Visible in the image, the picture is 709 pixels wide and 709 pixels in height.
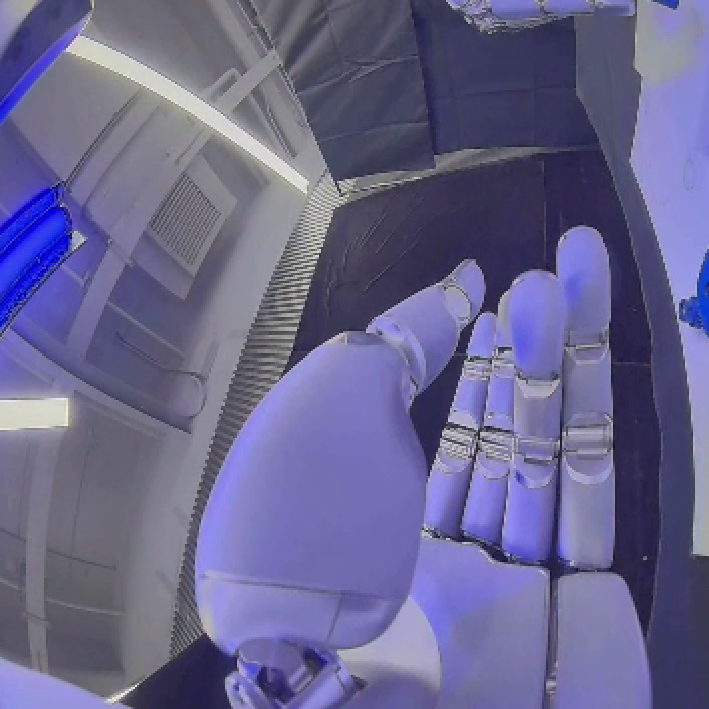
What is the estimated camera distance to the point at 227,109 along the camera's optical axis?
4.950 ft

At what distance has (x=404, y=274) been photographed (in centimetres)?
94.6

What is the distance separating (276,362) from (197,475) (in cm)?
61.0

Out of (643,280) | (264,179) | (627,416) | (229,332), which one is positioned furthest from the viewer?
(264,179)

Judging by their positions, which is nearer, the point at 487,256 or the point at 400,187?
the point at 487,256

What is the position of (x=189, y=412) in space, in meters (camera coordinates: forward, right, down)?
(1.358, -0.911, 0.235)

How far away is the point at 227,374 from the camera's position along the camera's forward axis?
134.6 centimetres

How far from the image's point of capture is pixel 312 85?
0.95m

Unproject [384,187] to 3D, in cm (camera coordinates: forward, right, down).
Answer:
(126.2, 13.0, -66.4)

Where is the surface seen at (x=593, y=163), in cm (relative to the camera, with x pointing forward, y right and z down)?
(69.1, 88.2, -62.8)

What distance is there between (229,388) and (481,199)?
1302mm

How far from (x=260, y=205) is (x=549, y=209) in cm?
188.7

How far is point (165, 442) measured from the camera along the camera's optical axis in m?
1.25

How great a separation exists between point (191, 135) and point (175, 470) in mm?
1409

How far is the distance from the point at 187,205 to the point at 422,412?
1.70m

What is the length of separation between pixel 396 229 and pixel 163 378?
1.46 metres

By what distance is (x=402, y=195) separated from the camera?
1.16 m

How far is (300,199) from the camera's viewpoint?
5.710 feet

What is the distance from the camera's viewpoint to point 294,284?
1321 millimetres

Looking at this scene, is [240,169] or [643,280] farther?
[240,169]

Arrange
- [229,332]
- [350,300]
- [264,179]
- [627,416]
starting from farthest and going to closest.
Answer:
[264,179] > [229,332] > [350,300] > [627,416]

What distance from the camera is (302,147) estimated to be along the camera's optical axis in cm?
237.0

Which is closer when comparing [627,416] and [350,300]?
[627,416]
